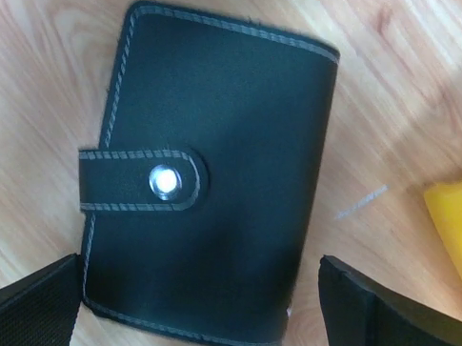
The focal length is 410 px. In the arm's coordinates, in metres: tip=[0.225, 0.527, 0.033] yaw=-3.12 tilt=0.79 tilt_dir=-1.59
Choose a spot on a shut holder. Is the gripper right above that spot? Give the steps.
Shut holder: pixel (217, 157)
Where the gripper would land: (200, 265)
Offset right in the image ~ 0.006 m
Offset up in the image ~ 0.038 m
Image right, in the arm's axes = (cos(yaw), sin(yaw)) = (cos(-3.12), sin(-3.12)) = (-1.000, -0.022)
Image up, in the arm's axes = (-sin(yaw), cos(yaw)) = (0.022, -1.000)
Move = offset right * image right + offset up * image up = 0.006 * (-1.000, -0.022) + 0.038 * (0.022, -1.000) = (-0.005, -0.038) m
Target = tip + move = (0.225, 0.527) + (-0.005, -0.038) = (0.220, 0.489) m
Length of the move = sqrt((-0.005)**2 + (-0.038)**2) = 0.038 m
Lined up (within 0.02 m)? 0.038 >= 0.02, so no
